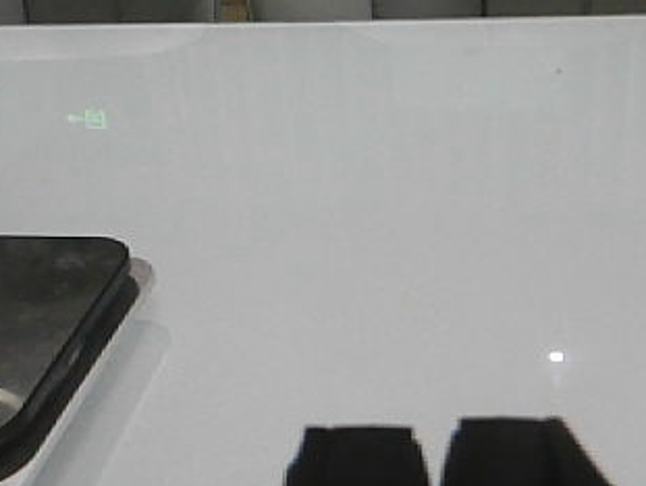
The range from the camera to the surface at 393,484 is 10.3 centimetres.
The surface at 387,131 appears at a camera distance of 65.5 centimetres.
Between the surface at 109,59 and the surface at 393,484, the distance is 77.2 centimetres.
For the surface at 617,231 versus the surface at 418,84, closer to the camera is the surface at 617,231.
The surface at 553,279 is at a depth of 48.2 centimetres.
The surface at 109,59 is at a depth of 83.4 centimetres.
The surface at 410,40 lies at roughly 81.7 centimetres from the camera.
